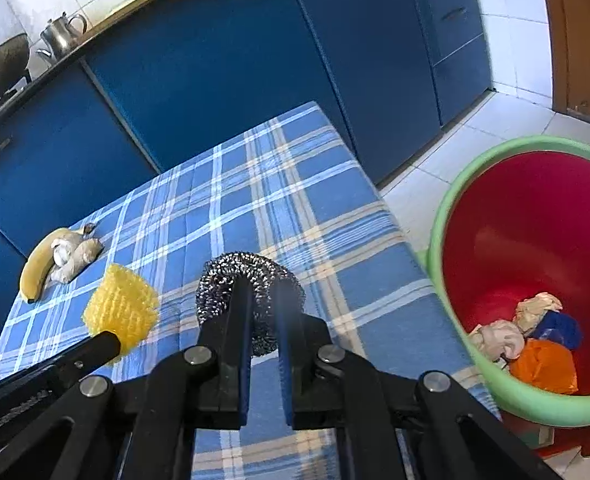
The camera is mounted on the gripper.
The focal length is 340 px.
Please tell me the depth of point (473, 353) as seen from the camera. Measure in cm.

That's 17.0 cm.

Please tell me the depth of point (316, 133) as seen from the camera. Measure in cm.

That's 37.7 cm.

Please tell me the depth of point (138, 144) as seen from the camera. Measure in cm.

That's 61.8 cm.

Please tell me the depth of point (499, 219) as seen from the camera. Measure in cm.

That's 29.8 cm.

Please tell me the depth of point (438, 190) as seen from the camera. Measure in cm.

That's 97.5 cm.

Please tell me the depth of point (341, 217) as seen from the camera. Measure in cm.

That's 27.1 cm.

